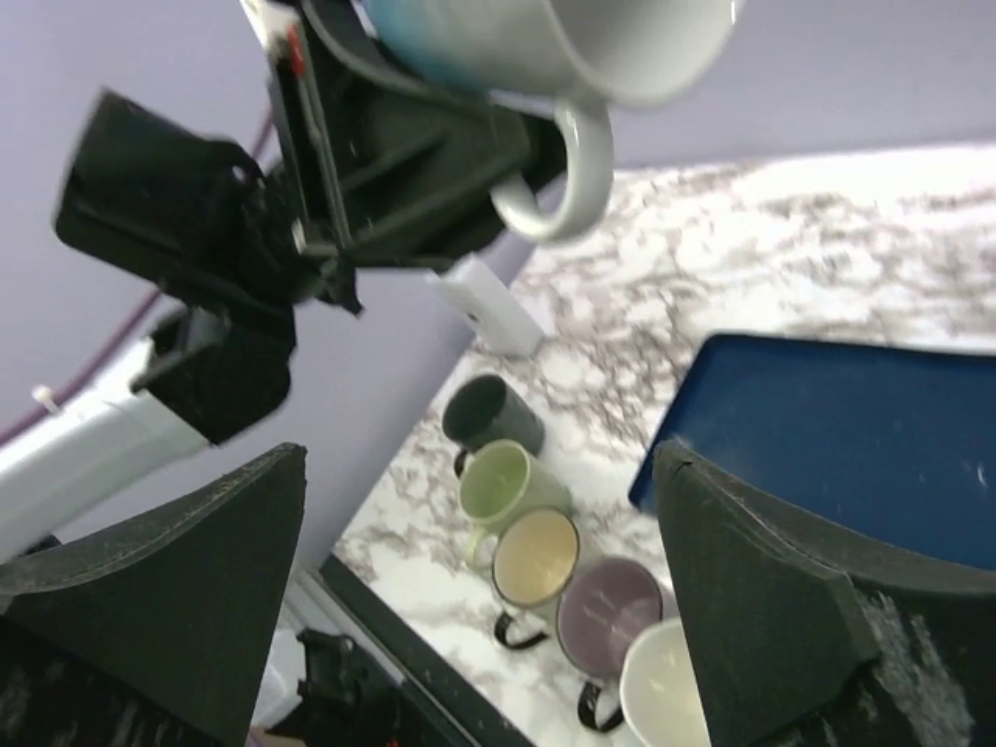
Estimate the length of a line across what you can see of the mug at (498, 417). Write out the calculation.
Physical span ≈ 10.2 cm
Endpoints: (443, 433), (530, 409)
Span in pixels = √((530 - 443)² + (433 - 409)²) = 90 px
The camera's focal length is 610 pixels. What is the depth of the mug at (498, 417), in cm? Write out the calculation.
Depth = focal length × physical span / span in pixels = 610 × 10.2 / 90 = 69.1 cm
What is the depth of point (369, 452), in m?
0.881
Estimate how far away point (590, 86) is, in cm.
15.2
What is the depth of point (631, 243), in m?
0.837
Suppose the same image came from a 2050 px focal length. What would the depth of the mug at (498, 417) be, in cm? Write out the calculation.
Depth = focal length × physical span / span in pixels = 2050 × 10.2 / 90 = 232.3 cm
